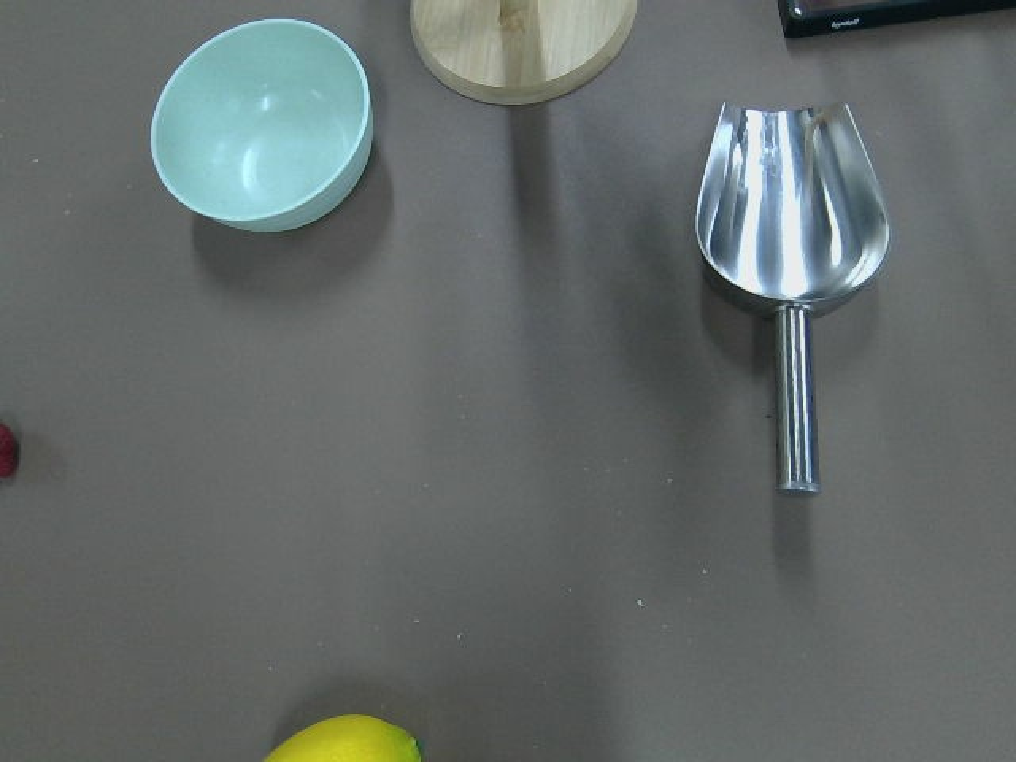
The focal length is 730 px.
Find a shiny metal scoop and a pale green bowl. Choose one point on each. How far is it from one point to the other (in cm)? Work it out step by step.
Shiny metal scoop: pixel (789, 207), depth: about 40.1 cm
Pale green bowl: pixel (262, 127), depth: about 48.1 cm
Offset across the image: about 32.3 cm
Depth offset = 48.1 - 40.1 = 8.0 cm
Distance = sqrt(offset across the image^2 + depth offset^2) = sqrt(32.3^2 + 8.0^2) = 33.3 cm
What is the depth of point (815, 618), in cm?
36.8
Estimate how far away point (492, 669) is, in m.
0.384
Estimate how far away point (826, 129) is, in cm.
40.9
